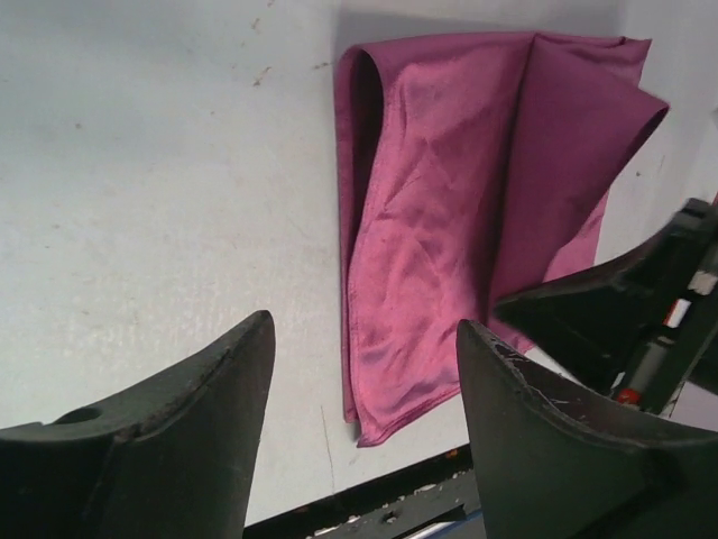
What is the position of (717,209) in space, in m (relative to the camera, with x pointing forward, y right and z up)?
(0.216, 0.164, 0.028)

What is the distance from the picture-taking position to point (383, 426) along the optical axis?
32.6 cm

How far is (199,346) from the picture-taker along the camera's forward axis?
0.229 metres

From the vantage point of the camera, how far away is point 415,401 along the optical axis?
0.344 metres

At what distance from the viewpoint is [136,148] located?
0.611 feet

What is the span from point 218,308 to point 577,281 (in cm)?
18.7

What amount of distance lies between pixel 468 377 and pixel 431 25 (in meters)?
0.198

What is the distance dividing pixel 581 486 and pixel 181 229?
0.604ft

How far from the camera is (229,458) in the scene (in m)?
0.103

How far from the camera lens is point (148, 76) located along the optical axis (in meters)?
0.181

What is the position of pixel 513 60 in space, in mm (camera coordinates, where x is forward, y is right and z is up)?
(287, 93, 126)

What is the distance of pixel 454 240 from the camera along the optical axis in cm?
31.3

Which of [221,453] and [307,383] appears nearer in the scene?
[221,453]

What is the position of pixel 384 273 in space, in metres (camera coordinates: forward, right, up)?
(0.285, 0.015, -0.002)

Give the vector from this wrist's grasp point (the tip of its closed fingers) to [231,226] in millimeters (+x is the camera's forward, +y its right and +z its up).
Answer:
(70, -59, 38)

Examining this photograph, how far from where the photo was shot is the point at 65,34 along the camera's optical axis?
16.2cm

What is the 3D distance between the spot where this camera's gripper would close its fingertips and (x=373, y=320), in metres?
0.143

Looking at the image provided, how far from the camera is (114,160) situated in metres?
0.183

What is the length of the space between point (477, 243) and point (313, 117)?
152mm

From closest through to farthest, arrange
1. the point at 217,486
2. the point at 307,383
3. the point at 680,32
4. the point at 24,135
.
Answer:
the point at 217,486 → the point at 24,135 → the point at 307,383 → the point at 680,32

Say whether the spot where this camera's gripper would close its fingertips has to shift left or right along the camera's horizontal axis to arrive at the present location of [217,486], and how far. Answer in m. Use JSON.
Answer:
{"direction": "left", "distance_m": 0.030}

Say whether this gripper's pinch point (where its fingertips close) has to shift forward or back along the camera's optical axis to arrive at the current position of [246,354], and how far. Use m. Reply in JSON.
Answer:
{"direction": "back", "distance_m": 0.031}

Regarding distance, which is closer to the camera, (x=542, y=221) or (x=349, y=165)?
(x=349, y=165)

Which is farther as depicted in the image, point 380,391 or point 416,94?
point 380,391

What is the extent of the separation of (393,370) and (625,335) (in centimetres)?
14.2

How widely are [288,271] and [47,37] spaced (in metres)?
0.134

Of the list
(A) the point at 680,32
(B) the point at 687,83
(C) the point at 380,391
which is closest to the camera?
(C) the point at 380,391
